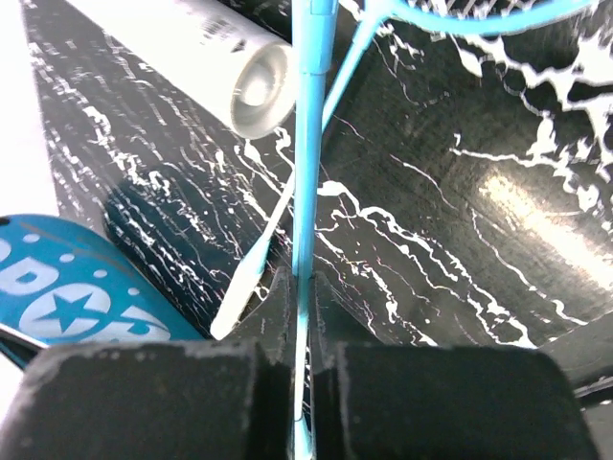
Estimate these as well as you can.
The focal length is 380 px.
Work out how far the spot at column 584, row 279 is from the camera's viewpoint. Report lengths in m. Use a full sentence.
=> The spot at column 584, row 279 is at a depth of 0.200 m.
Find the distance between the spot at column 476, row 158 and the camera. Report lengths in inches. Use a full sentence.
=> The estimated depth of the spot at column 476, row 158 from the camera is 8.3 in.
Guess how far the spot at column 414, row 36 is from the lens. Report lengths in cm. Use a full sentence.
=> From the viewpoint of this photo, the spot at column 414, row 36 is 20.4 cm away.
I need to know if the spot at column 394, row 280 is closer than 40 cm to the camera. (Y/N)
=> Y
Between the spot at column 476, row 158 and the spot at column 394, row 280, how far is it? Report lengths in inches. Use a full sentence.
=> In the real scene, the spot at column 394, row 280 and the spot at column 476, row 158 are separated by 4.4 in, point to point.
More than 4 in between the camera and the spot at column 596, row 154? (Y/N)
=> Y
